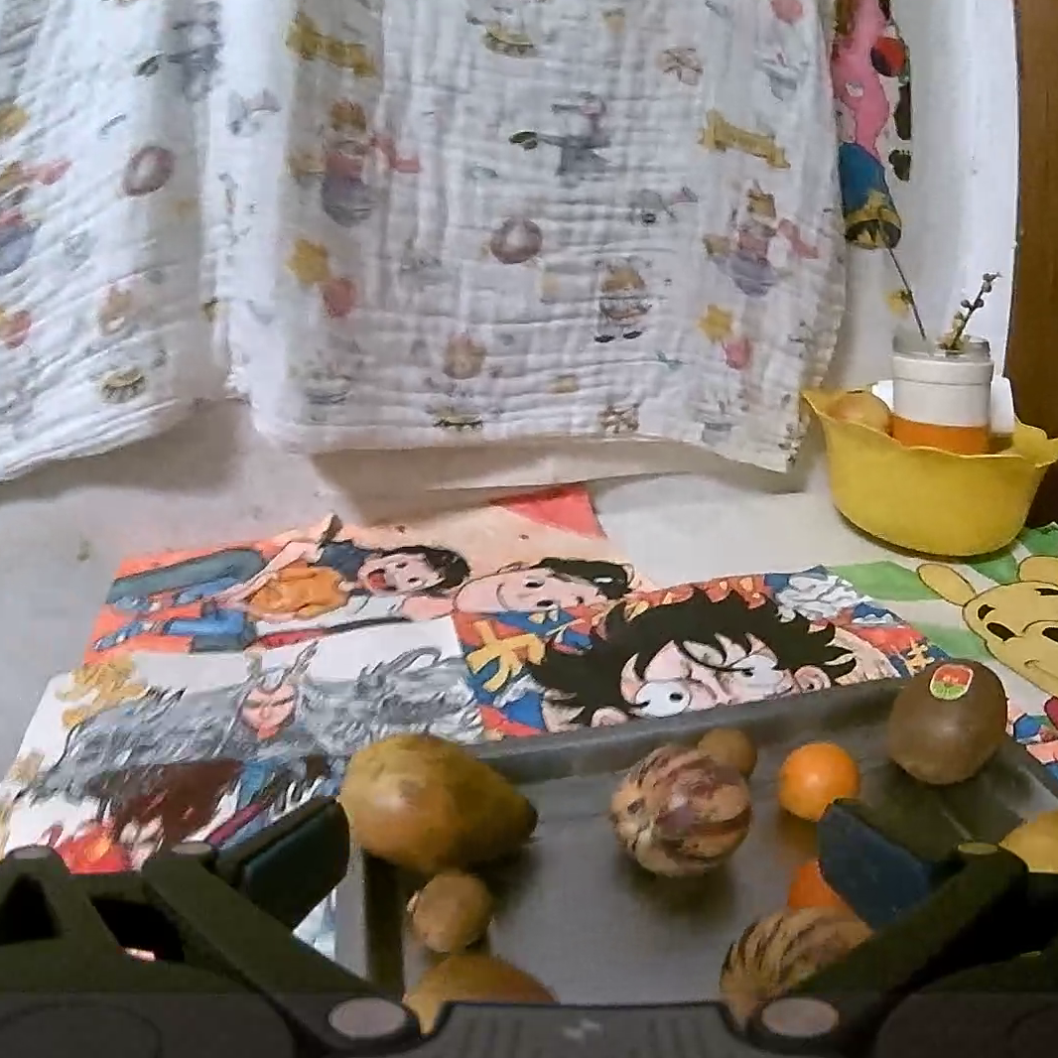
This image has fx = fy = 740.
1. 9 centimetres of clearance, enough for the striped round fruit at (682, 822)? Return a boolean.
True
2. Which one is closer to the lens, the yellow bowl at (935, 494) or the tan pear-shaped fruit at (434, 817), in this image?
The tan pear-shaped fruit.
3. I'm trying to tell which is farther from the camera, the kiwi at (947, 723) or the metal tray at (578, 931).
The kiwi.
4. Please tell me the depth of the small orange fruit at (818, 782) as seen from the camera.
28.1 centimetres.
